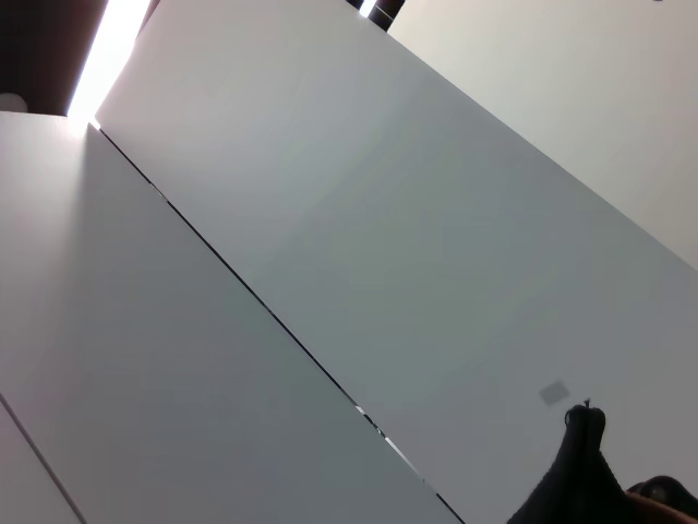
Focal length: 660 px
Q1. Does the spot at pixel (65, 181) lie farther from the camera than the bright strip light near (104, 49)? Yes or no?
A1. No.

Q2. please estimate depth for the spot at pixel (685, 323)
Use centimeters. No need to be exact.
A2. About 67 centimeters.

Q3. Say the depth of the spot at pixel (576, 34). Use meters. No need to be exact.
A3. About 1.40 meters.

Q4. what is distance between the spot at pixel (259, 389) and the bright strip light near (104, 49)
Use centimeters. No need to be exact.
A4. About 224 centimeters.

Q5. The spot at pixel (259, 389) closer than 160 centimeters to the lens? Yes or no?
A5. Yes.

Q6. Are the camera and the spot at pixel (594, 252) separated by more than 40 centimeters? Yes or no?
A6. Yes.

